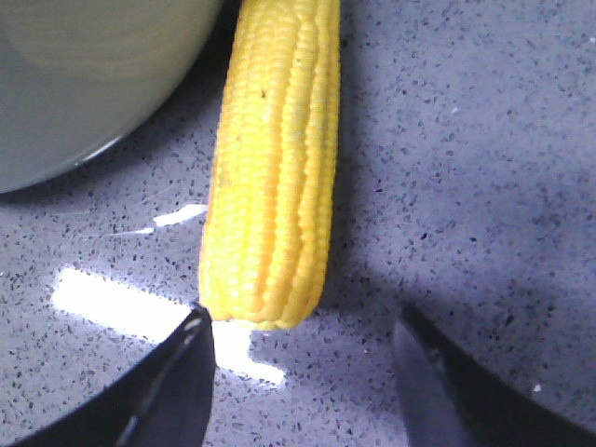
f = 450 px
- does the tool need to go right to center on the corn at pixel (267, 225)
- no
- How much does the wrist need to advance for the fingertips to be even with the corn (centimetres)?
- 4.8 centimetres
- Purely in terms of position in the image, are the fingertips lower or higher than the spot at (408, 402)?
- higher
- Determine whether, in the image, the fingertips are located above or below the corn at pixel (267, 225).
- below
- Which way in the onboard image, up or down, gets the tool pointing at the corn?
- up
